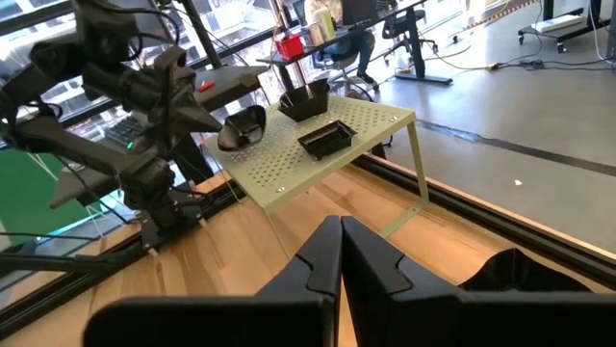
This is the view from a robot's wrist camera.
[request] Which is nearer in depth, the spot at pixel (308, 61) or the spot at pixel (112, 263)? Tell me briefly.
[reply] The spot at pixel (112, 263) is closer to the camera.
[request] Tell me the distance from the viewpoint to the spot at pixel (57, 310). I need it in centimeters. Tell me briefly.
[reply] It's 55.0 centimetres away.
[request] nearer the camera? the spot at pixel (24, 147) or the spot at pixel (305, 32)
Tell me briefly.
[reply] Should be the spot at pixel (24, 147).
[request] Please tell me the depth of the spot at pixel (540, 248) as seen from the camera. I need it in centimeters. Tell me briefly.
[reply] It's 33.8 centimetres away.
[request] Range to the spot at pixel (71, 309) in centimeters? Tell me briefly.
[reply] That's 53.7 centimetres.
[request] If you measured straight from the spot at pixel (112, 263) to the spot at pixel (308, 61) with a ruler, what would you get in centimeters? Tell me briefly.
[reply] Close to 306.7 centimetres.
